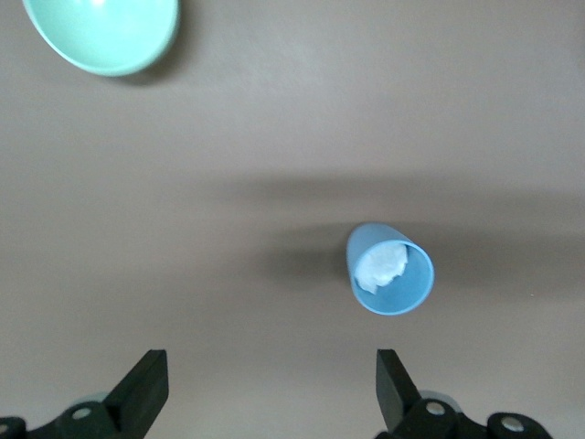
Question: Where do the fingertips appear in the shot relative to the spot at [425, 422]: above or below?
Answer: above

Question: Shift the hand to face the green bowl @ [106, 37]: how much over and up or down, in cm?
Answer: left: 17.9, up: 23.1

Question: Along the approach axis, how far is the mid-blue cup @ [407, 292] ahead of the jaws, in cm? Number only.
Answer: 20.3

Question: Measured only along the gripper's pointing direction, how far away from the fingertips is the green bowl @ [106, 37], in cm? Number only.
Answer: 20.7

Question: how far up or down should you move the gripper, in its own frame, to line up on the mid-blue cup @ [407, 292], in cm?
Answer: down: 2.7

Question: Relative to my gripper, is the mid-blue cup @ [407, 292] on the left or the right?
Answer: right

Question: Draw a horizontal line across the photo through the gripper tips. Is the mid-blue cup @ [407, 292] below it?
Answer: no

